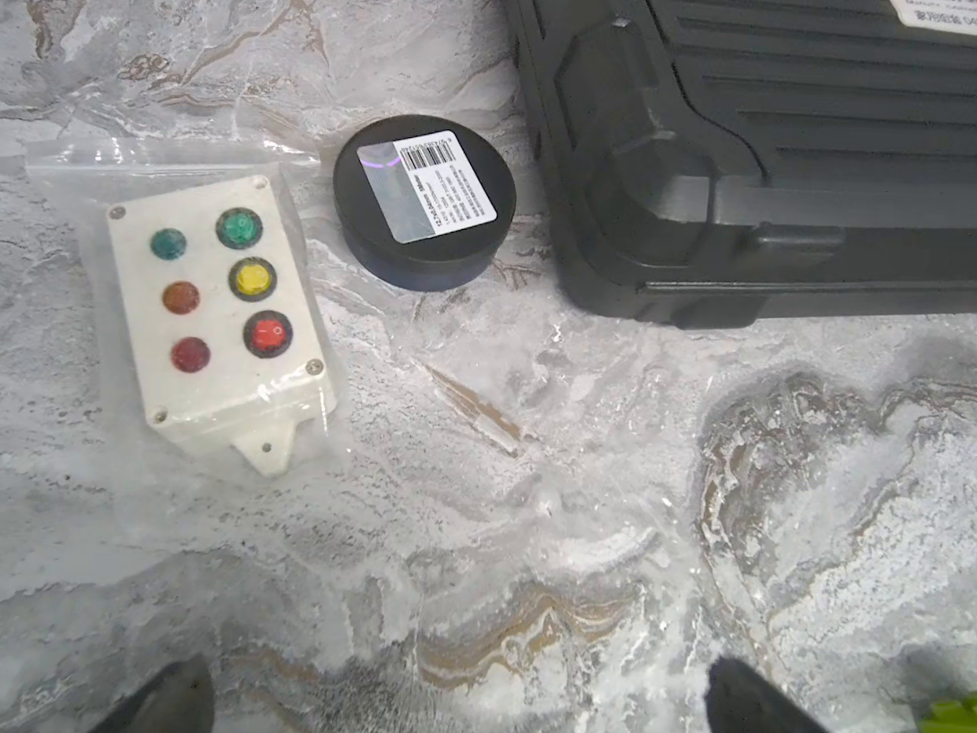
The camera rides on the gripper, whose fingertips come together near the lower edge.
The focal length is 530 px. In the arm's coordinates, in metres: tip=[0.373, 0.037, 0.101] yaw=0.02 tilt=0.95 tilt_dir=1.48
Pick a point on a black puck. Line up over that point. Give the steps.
Black puck: pixel (426, 197)
Spot straight below the gripper: (419, 687)
Error right in the picture ~ -0.004 m
Error up in the picture ~ 0.181 m
Picture right, in the arm's axes = (cos(yaw), sin(yaw)) = (cos(0.02), sin(0.02)) = (1.000, 0.020)
Picture up, in the arm's axes = (-sin(yaw), cos(yaw)) = (-0.020, 1.000)
Move = error right * picture right + error up * picture up = -0.004 * (1.000, 0.020) + 0.181 * (-0.020, 1.000) = (-0.008, 0.181) m
Target = tip + move = (0.373, 0.037) + (-0.008, 0.181) = (0.365, 0.218) m
Length of the move = sqrt((-0.008)**2 + 0.181**2) = 0.181 m
Lined up before the move (within 0.02 m)? 0.181 >= 0.02, so no
